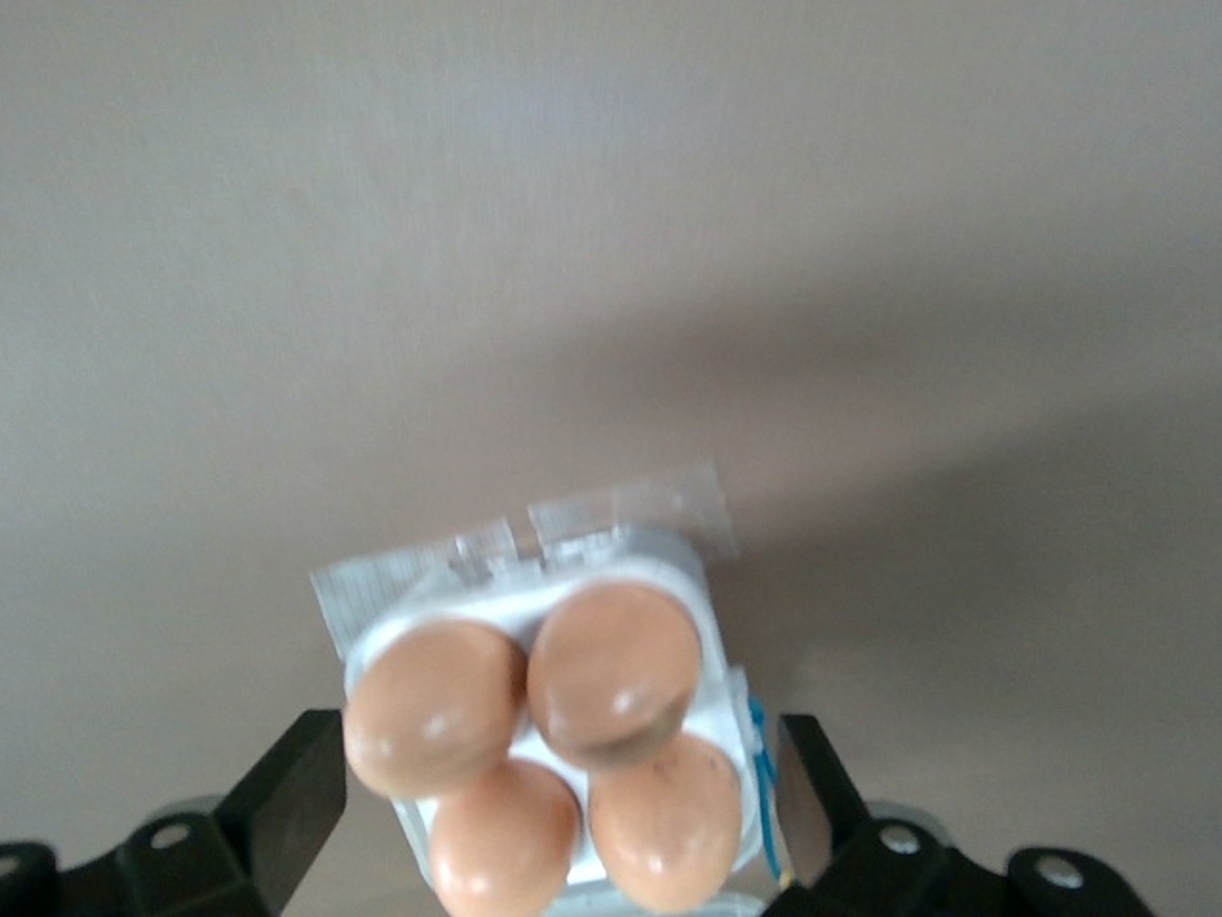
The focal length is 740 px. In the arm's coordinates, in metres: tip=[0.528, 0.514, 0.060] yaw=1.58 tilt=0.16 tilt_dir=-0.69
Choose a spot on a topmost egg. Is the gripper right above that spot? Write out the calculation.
Topmost egg: at (613, 673)
Spot straight below the gripper: (567, 730)
Error right in the image ≈ 0.010 m
Error up in the image ≈ 0.017 m
Image right, in the arm's axes = (cos(yaw), sin(yaw)) = (cos(1.58), sin(1.58)) = (-0.009, 1.000)
Image up, in the arm's axes = (-sin(yaw), cos(yaw)) = (-1.000, -0.009)
Move = error right * image right + error up * image up = 0.010 * (-0.009, 1.000) + 0.017 * (-1.000, -0.009) = (-0.017, 0.010) m
Goal = tip + move = (0.528, 0.514) + (-0.017, 0.010) = (0.511, 0.524) m
Distance to move = sqrt((-0.017)^2 + 0.010^2) = 0.01972 m
Lined up (within 0.02 m)? 0.01972 < 0.02, so yes
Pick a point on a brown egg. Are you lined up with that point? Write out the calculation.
Brown egg: at (434, 707)
Spot straight below the gripper: (567, 730)
Error right in the image ≈ -0.028 m
Error up in the image ≈ 0.008 m
Image right, in the arm's axes = (cos(yaw), sin(yaw)) = (cos(1.58), sin(1.58)) = (-0.009, 1.000)
Image up, in the arm's axes = (-sin(yaw), cos(yaw)) = (-1.000, -0.009)
Move = error right * image right + error up * image up = -0.028 * (-0.009, 1.000) + 0.008 * (-1.000, -0.009) = (-0.008, -0.028) m
Goal = tip + move = (0.528, 0.514) + (-0.008, -0.028) = (0.520, 0.486) m
Distance to move = sqrt((-0.008)^2 + (-0.028)^2) = 0.029 m
Lined up (within 0.02 m)? 0.029 >= 0.02, so no
